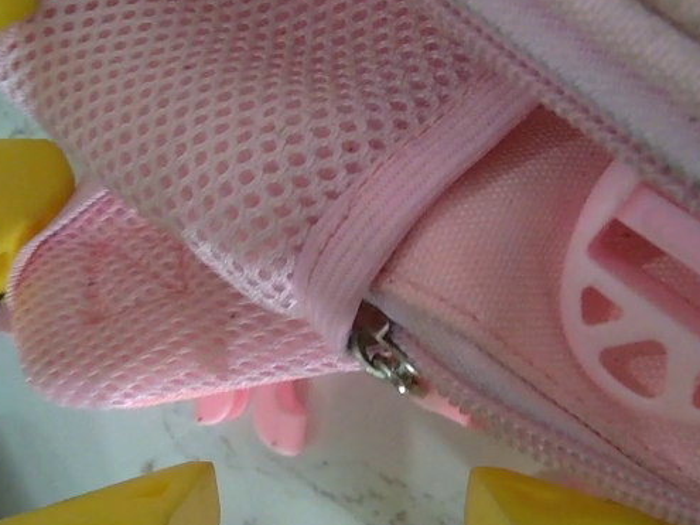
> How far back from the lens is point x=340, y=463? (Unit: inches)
4.6 in.
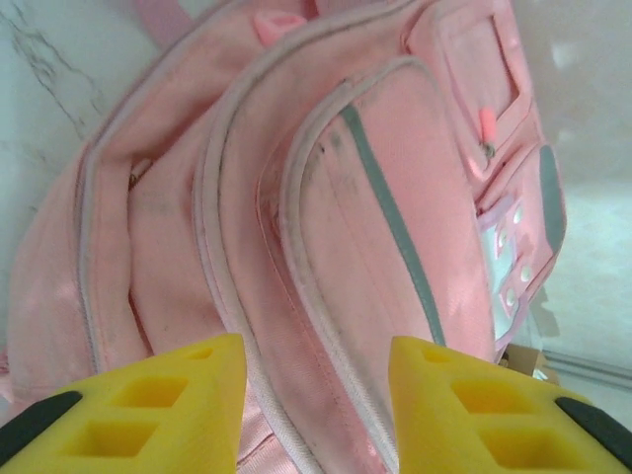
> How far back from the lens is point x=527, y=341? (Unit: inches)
29.6 in.
